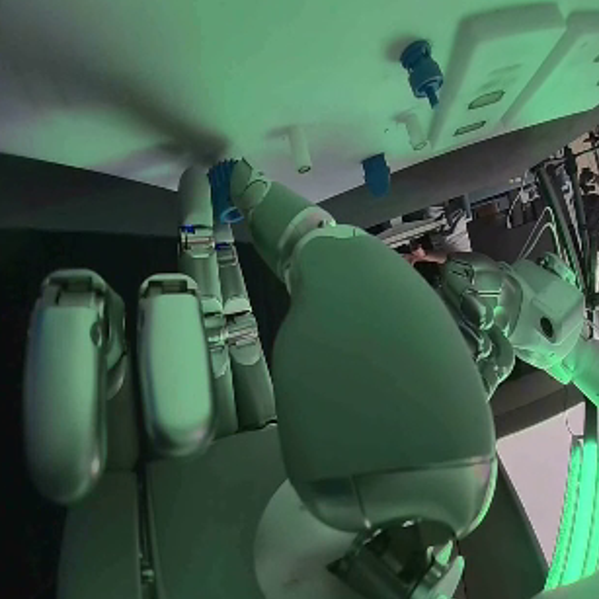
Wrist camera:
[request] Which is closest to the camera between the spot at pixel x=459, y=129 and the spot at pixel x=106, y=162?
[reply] the spot at pixel x=106, y=162
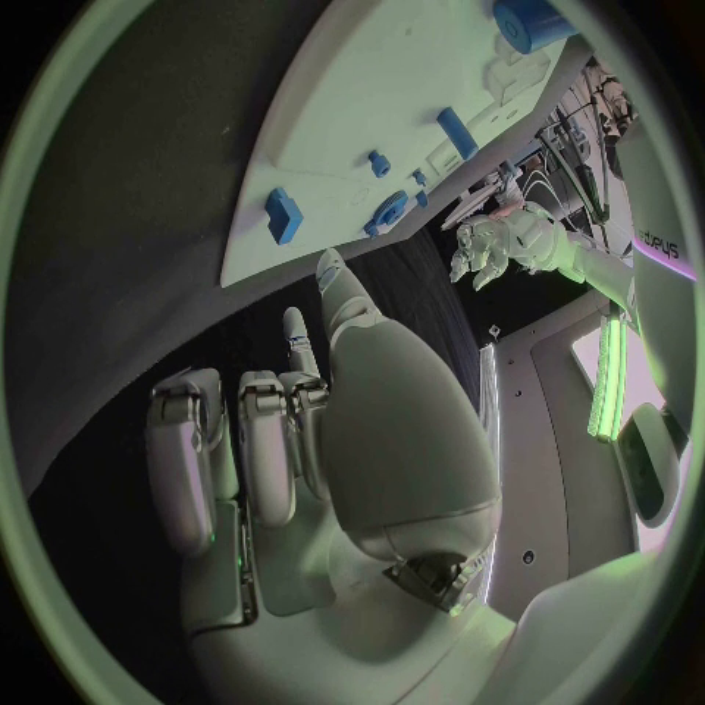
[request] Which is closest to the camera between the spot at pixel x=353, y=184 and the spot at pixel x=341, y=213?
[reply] the spot at pixel x=353, y=184
